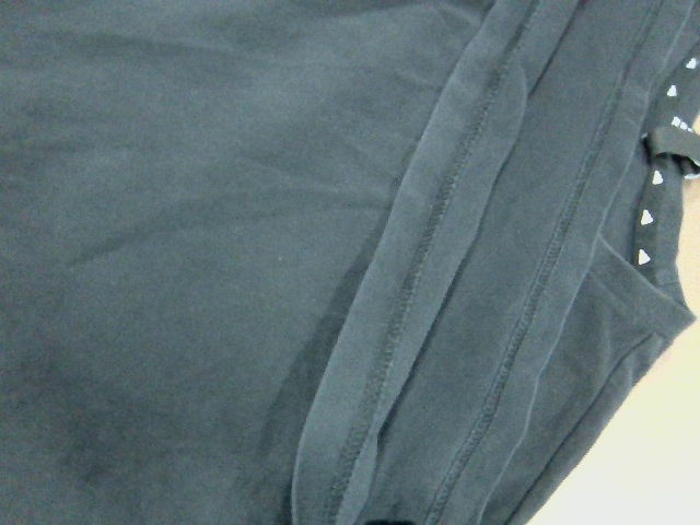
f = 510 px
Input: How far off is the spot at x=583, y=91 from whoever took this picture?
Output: 23.7 centimetres
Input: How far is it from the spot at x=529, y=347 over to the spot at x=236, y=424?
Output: 12.1 centimetres
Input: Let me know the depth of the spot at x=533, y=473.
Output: 20.5 centimetres
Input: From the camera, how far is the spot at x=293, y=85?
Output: 19.9 centimetres
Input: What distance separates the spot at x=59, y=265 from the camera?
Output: 16.3 centimetres
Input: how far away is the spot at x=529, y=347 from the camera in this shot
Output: 21.0 centimetres
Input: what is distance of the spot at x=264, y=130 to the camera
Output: 19.4 centimetres
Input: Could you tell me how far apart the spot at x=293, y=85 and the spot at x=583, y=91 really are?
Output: 13.7 centimetres
